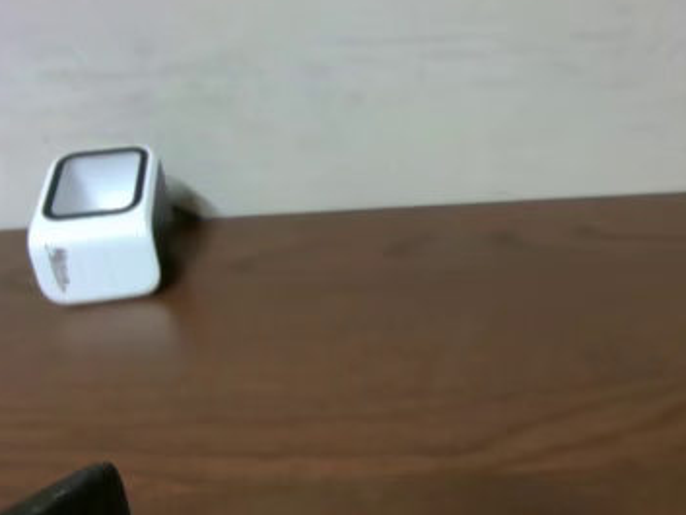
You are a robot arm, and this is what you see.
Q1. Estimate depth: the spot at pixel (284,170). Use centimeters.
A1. 60.6

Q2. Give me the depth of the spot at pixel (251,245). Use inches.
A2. 22.6

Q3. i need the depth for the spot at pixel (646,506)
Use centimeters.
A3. 27.4

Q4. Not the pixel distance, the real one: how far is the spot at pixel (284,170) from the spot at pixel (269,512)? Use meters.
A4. 0.361

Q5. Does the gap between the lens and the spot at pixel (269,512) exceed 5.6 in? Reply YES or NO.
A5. YES

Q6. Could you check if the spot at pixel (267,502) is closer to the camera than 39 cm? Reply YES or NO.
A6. YES

